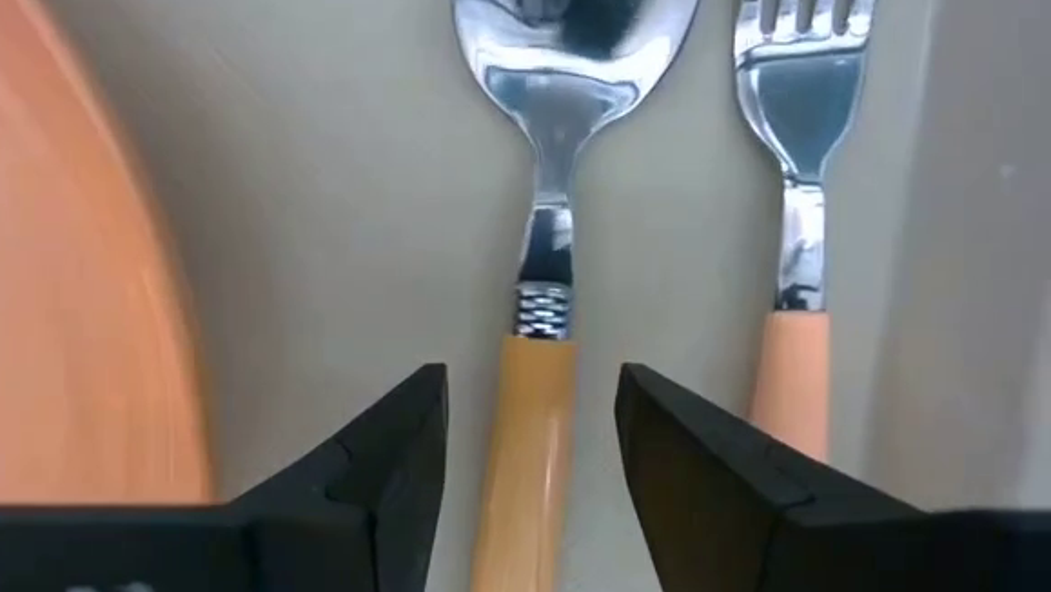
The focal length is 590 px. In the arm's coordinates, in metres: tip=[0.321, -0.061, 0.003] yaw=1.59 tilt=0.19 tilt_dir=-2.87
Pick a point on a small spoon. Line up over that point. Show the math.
Small spoon: at (547, 233)
Spot straight below the gripper: (524, 380)
Error right in the image ≈ 0.004 m
Error up in the image ≈ 0.028 m
Image right, in the arm's axes = (cos(yaw), sin(yaw)) = (cos(1.59), sin(1.59)) = (-0.019, 1.000)
Image up, in the arm's axes = (-sin(yaw), cos(yaw)) = (-1.000, -0.019)
Move = error right · image right + error up · image up = 0.004 · (-0.019, 1.000) + 0.028 · (-1.000, -0.019) = (-0.028, 0.003) m
New position = tip + move = (0.321, -0.061) + (-0.028, 0.003) = (0.293, -0.058) m
Length of the move = √((-0.028)² + 0.003²) = 0.028 m
Lined up to begin with (within 0.02 m)? 0.028 ≥ 0.02, so no
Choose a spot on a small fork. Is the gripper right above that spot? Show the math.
Small fork: at (792, 197)
Spot straight below the gripper: (524, 380)
Error right in the image ≈ 0.052 m
Error up in the image ≈ 0.035 m
Image right, in the arm's axes = (cos(yaw), sin(yaw)) = (cos(1.59), sin(1.59)) = (-0.019, 1.000)
Image up, in the arm's axes = (-sin(yaw), cos(yaw)) = (-1.000, -0.019)
Move = error right · image right + error up · image up = 0.052 · (-0.019, 1.000) + 0.035 · (-1.000, -0.019) = (-0.036, 0.051) m
New position = tip + move = (0.321, -0.061) + (-0.036, 0.051) = (0.285, -0.010) m
Length of the move = √((-0.036)² + 0.051²) = 0.062 m
Lined up (within 0.02 m)? 0.062 ≥ 0.02, so no
